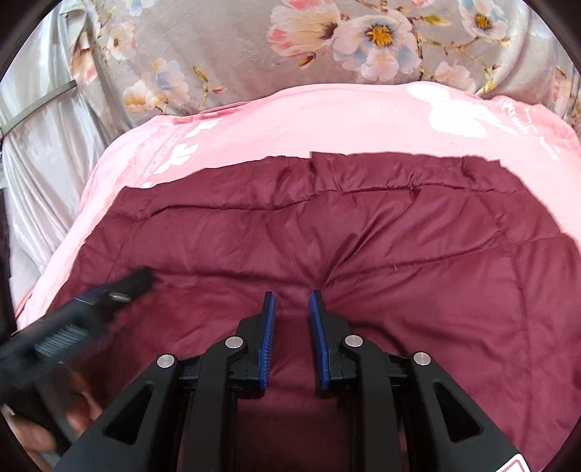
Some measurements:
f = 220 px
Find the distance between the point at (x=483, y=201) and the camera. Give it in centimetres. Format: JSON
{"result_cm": 12.2}

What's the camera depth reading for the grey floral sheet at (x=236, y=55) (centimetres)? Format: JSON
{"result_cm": 40.3}

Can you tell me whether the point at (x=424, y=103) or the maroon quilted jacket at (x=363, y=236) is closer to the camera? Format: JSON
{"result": "maroon quilted jacket at (x=363, y=236)"}

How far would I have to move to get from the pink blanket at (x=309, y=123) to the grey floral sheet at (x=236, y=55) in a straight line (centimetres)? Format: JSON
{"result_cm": 31.5}

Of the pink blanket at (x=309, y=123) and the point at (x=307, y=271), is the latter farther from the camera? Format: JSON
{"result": false}

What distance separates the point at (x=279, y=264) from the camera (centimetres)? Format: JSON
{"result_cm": 13.6}

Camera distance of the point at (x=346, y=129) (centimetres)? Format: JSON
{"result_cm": 31.9}

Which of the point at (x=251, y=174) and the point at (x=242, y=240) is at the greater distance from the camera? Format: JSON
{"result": "point at (x=251, y=174)"}

